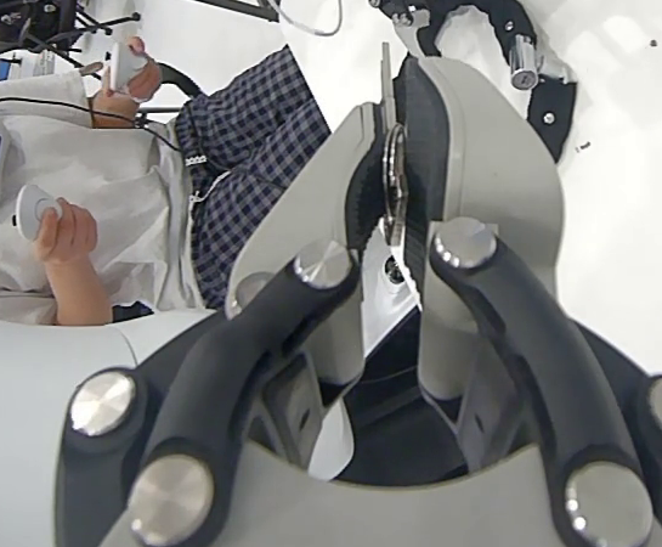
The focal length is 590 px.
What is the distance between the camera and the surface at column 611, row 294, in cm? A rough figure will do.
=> 38 cm.
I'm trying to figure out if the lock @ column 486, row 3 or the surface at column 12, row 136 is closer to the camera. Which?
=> The lock @ column 486, row 3.
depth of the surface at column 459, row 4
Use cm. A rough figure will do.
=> 44 cm.
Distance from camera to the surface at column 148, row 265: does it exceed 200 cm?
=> No.
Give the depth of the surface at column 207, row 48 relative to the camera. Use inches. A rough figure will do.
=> 94 in.
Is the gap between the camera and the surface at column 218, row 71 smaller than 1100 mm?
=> No.
